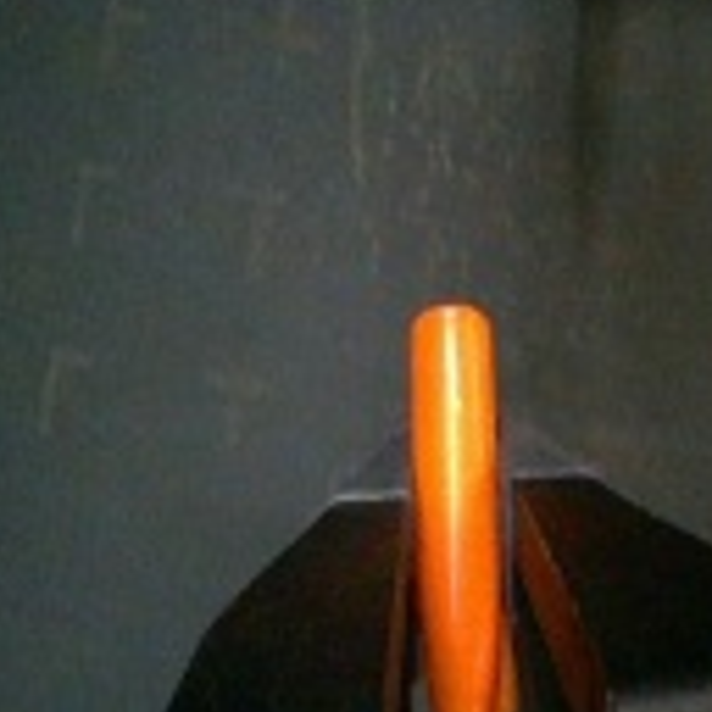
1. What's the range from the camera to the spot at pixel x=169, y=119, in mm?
about 243 millimeters
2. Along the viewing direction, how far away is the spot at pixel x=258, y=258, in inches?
about 9 inches
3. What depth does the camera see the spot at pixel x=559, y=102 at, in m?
about 0.23 meters
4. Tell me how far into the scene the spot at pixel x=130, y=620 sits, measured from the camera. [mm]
about 217 millimeters
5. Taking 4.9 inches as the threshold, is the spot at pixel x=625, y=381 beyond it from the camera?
yes
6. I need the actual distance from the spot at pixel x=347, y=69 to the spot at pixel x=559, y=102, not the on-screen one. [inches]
about 2 inches
